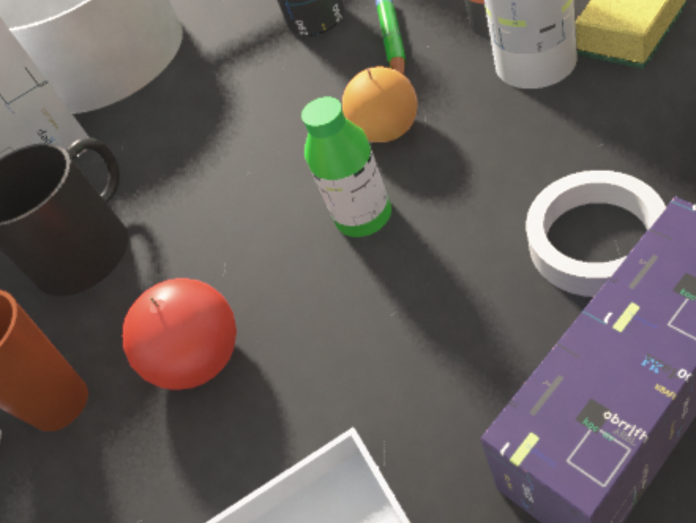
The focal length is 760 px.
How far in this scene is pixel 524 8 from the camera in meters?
0.61

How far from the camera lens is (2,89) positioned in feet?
2.36

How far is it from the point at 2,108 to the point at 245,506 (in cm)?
46.5

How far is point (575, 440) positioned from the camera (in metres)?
0.40

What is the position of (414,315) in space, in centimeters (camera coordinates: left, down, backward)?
(-5.0, 4.0, -56.8)

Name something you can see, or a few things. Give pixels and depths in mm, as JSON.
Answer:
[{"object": "marker", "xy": [390, 32], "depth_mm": 759}, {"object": "sponge", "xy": [632, 13], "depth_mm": 646}]

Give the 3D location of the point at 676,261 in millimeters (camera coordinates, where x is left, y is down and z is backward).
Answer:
(-197, 0, -445)

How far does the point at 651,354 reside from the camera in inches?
16.36

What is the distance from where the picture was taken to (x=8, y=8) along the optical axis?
0.89 metres

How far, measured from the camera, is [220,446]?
548 millimetres

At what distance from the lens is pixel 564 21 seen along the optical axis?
2.072 ft

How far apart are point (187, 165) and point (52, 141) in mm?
146

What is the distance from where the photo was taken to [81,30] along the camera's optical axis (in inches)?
30.51
